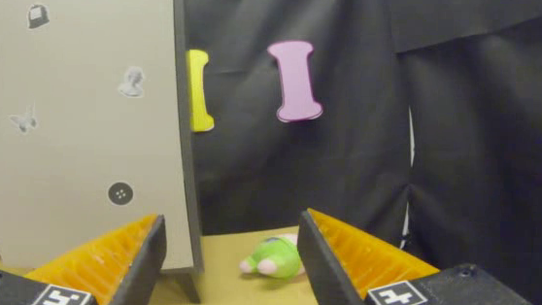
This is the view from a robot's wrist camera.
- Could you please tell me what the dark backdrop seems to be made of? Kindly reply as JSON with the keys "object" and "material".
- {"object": "dark backdrop", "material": "fabric"}
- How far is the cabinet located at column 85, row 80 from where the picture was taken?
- 37.8 cm
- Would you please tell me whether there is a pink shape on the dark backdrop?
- Yes, there is.
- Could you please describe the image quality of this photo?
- The photo is fairly clear overall, though it looks a little soft and low in resolution.
